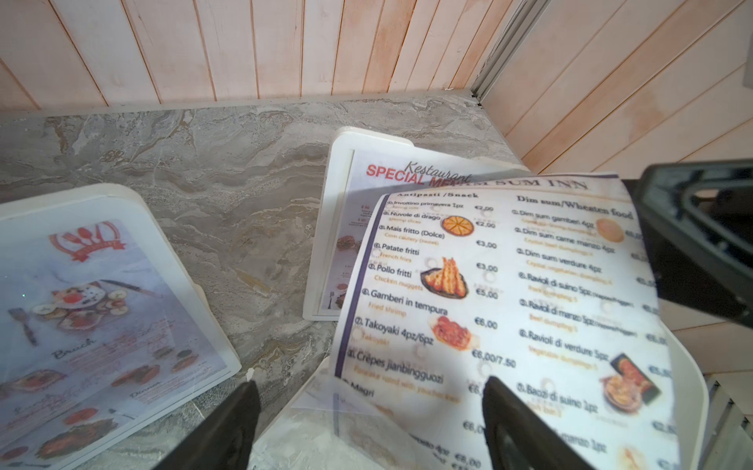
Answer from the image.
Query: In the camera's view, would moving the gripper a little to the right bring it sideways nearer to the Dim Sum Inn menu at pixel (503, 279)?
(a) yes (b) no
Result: a
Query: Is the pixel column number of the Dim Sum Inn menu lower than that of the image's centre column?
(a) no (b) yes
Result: a
